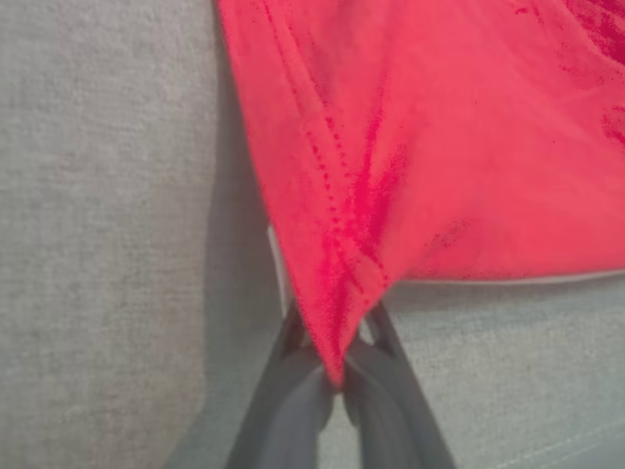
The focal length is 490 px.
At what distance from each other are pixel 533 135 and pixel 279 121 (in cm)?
10.3

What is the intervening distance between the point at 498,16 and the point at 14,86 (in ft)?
0.574

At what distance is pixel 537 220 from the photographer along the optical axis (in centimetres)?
16.1

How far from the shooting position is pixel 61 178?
105 millimetres

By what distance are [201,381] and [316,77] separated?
0.273 feet

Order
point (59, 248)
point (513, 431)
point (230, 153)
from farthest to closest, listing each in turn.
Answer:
point (513, 431) → point (230, 153) → point (59, 248)

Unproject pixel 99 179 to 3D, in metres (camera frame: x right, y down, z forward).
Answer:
(-0.046, -0.012, 0.109)

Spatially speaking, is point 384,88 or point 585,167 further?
point 585,167

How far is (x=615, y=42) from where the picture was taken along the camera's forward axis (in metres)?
0.230

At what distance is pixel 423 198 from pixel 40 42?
0.321 feet

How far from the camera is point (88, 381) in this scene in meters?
0.101

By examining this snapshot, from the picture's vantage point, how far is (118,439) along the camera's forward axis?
102 mm

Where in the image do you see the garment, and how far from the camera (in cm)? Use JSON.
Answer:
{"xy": [465, 94], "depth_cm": 16.1}

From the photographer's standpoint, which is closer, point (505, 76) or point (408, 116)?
point (408, 116)

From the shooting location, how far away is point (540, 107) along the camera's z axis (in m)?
0.188

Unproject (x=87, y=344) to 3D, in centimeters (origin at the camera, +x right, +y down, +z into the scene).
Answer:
(-4.5, 2.2, 10.2)

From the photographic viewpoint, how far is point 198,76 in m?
0.127

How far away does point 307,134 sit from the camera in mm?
124
